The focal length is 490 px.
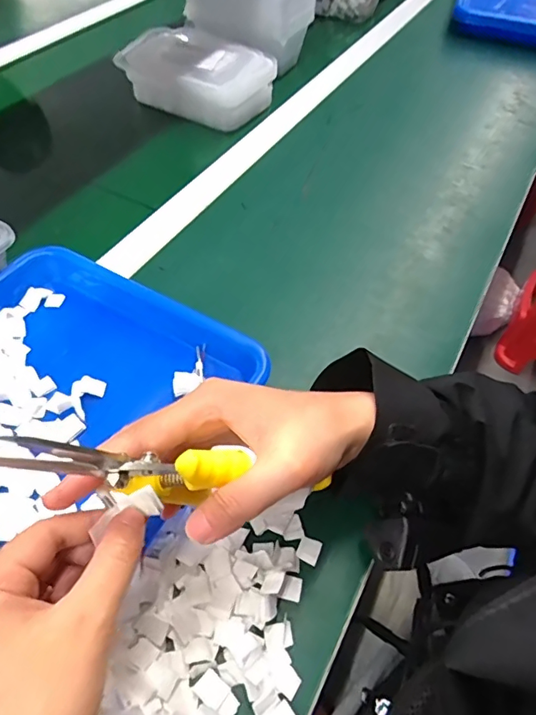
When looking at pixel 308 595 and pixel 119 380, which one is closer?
pixel 308 595

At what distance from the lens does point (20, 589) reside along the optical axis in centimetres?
20.7

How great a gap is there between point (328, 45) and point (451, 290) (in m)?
0.682

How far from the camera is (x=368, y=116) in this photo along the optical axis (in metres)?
0.633

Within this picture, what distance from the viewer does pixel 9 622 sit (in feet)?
0.633

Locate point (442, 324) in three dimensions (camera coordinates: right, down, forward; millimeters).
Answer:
(161, -30, 455)

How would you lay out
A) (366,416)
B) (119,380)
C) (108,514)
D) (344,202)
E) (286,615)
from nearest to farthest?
(108,514)
(366,416)
(286,615)
(119,380)
(344,202)

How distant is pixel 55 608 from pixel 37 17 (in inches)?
56.08

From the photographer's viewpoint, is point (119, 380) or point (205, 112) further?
point (205, 112)

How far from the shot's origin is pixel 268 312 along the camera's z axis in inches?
18.13

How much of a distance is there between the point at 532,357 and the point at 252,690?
1220 millimetres

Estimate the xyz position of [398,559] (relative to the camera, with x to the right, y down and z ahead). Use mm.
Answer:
(76, 117, 286)

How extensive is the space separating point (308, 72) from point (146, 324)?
2.574 feet

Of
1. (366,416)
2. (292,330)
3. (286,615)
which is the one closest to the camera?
(366,416)

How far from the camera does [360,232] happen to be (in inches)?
20.16

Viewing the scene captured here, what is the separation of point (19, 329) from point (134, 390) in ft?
0.383

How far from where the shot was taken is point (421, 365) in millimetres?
430

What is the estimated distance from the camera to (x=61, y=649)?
0.623 feet

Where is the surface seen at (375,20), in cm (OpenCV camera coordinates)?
(20.4, -64.1, 94.0)

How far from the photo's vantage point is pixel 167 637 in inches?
11.22

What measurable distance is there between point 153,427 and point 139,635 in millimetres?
135

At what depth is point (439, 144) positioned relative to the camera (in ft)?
2.019
